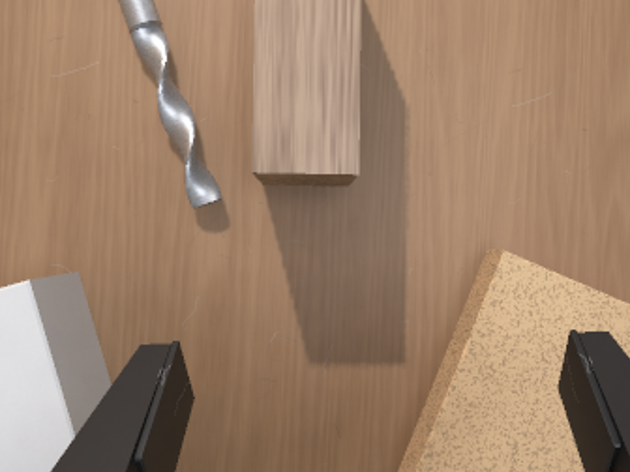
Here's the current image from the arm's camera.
Input: So how far away from us is the block at pixel (306, 38) in this picture? Give it in centimetres. Reply in plain English.
Output: Estimated at 19.1 centimetres.
Input: the depth at the spot at (385, 120)? Give it in centimetres. Reply in plain English.
Output: Close to 24.1 centimetres.
Input: What's the camera depth reading for the box at pixel (512, 422)? Give it in centimetres. Reply in plain English.
Output: 22.0 centimetres or so.
Input: What depth would a depth sensor at the camera report for the spot at (235, 83)? Give it in centimetres. Reply in plain English.
Output: 24.0 centimetres, roughly.
Input: Please verify whether the lens is less than 11 centimetres from the spot at (366, 64).
Output: no
Input: camera to the spot at (537, 259) distance pls
Give it in centimetres. Reply in plain English.
Output: It's about 24.2 centimetres away.
